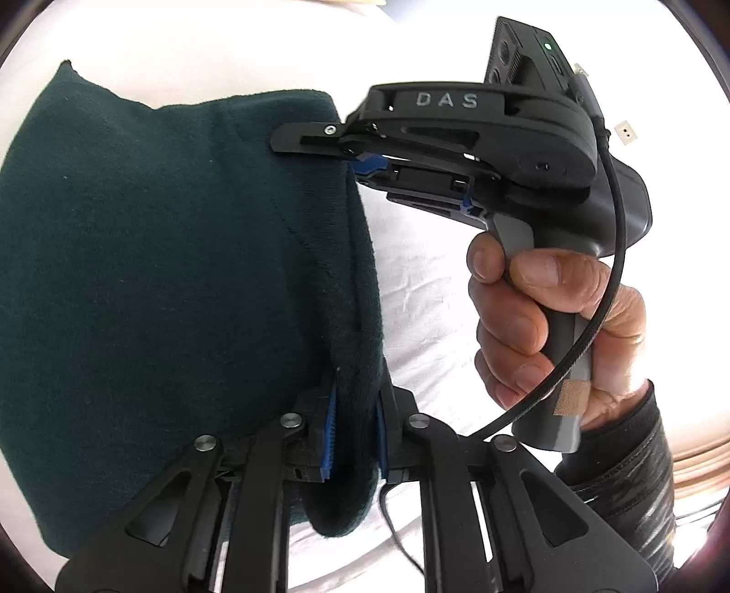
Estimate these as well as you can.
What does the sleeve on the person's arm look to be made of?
Black leather or something leather-like

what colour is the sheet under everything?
It's white or off-white.

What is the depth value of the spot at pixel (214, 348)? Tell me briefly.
It's 119 millimetres away.

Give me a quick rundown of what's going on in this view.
A dark green piece of fabric is spread on a pale, wrinkled cloth surface, with the camera-side gripper's jaws closing around its lower edge. On the right, a person's hand holds a second hand-held gripper marked DAS, which is at the fabric's upper corner. A black cable runs down from that device.

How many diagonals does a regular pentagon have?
A regular pentagon has five diagonals.

